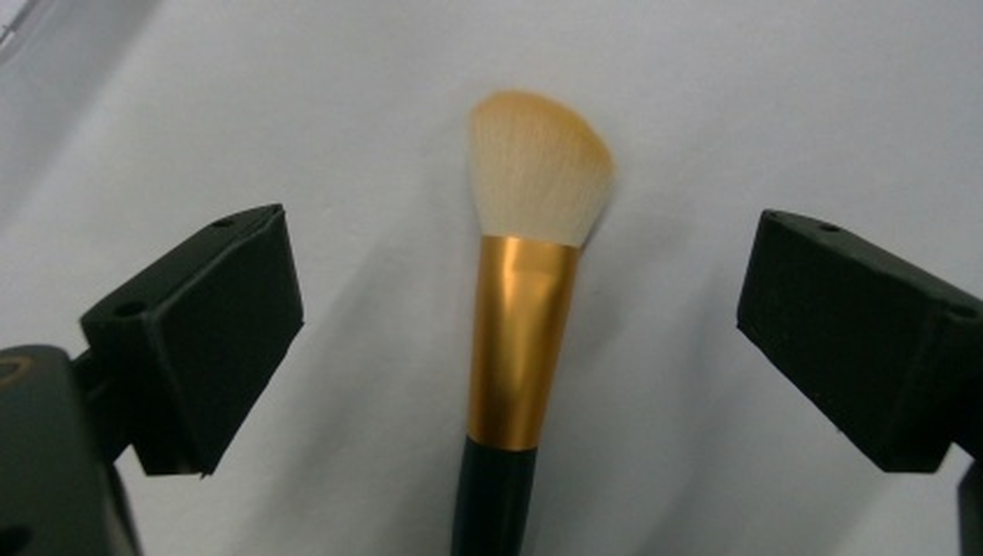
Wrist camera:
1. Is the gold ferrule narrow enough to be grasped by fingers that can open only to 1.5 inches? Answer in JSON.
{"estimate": true}
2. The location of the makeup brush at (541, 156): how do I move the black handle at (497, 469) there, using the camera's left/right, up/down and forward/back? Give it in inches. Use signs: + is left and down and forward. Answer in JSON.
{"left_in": -0.4, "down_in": -2.9, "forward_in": 0.3}
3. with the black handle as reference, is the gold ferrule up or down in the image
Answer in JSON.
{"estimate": "up"}
